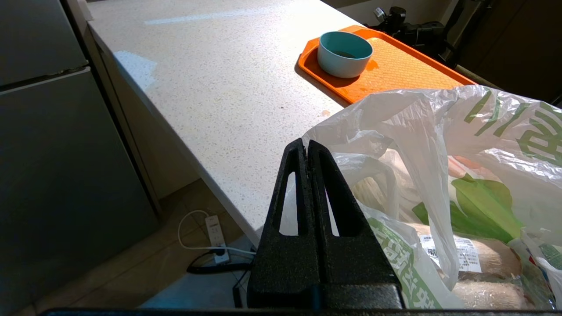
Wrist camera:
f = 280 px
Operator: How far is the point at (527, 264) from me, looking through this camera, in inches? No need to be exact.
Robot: 11 in.
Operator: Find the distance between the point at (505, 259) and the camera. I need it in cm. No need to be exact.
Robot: 27 cm.
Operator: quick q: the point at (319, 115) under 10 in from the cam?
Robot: No.
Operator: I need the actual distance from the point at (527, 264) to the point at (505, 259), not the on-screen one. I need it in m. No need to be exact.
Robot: 0.02 m.
